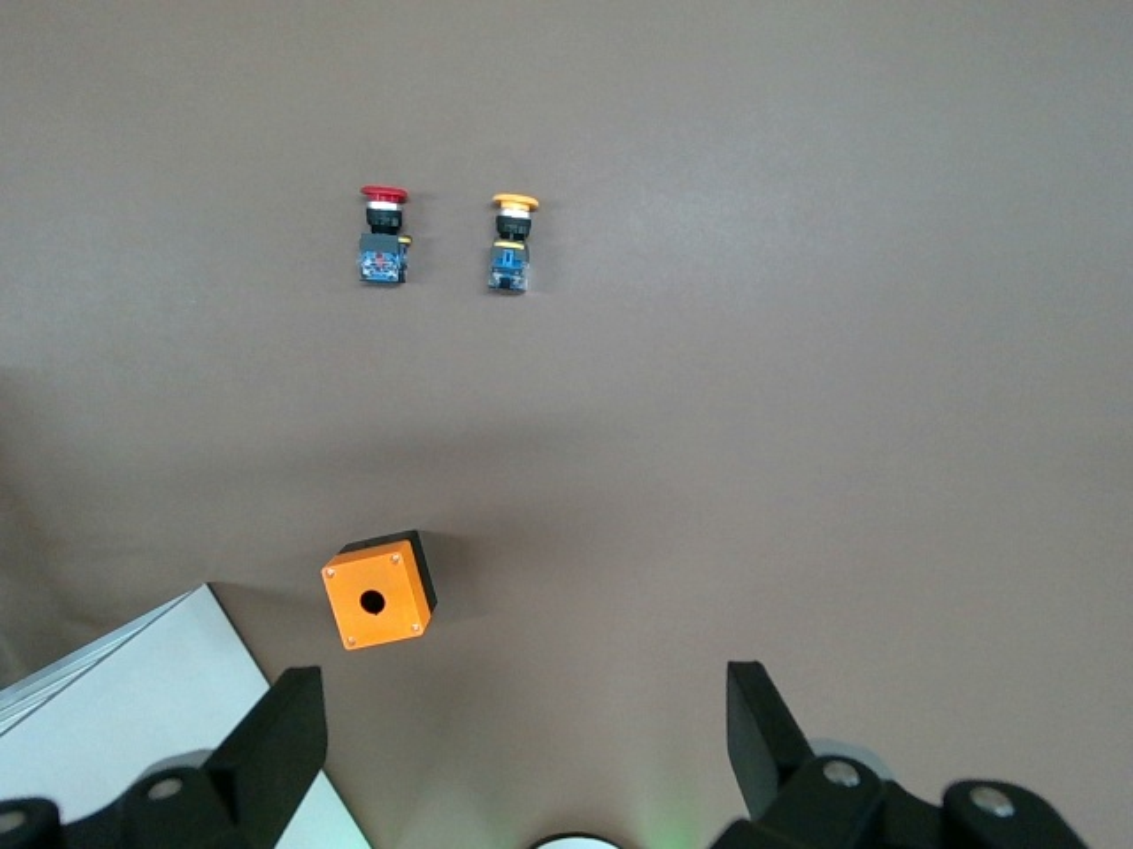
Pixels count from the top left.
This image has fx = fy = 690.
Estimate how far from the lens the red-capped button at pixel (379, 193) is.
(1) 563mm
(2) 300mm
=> (1)
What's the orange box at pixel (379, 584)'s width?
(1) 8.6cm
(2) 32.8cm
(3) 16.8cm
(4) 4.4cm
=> (1)
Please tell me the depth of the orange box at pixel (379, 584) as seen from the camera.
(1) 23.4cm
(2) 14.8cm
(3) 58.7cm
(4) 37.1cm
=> (3)
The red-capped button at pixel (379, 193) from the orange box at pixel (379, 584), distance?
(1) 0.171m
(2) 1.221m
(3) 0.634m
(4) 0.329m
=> (4)
